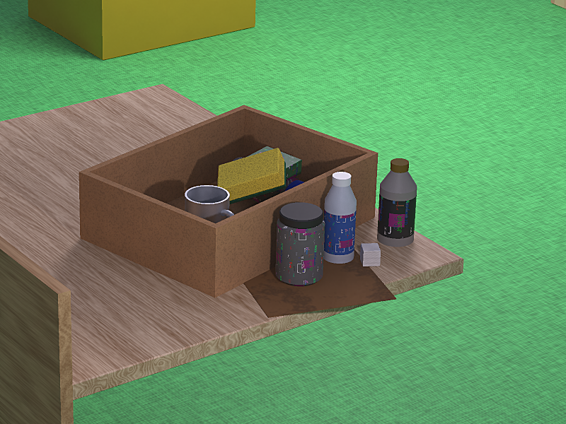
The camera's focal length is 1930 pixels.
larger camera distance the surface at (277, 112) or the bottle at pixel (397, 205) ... the surface at (277, 112)
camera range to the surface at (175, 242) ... 3.0 m
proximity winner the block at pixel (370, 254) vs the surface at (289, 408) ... the block at pixel (370, 254)
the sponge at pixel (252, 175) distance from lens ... 3.1 m
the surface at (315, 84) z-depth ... 5.5 m
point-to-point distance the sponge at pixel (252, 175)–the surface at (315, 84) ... 2.4 m
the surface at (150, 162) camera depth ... 3.2 m
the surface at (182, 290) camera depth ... 3.0 m
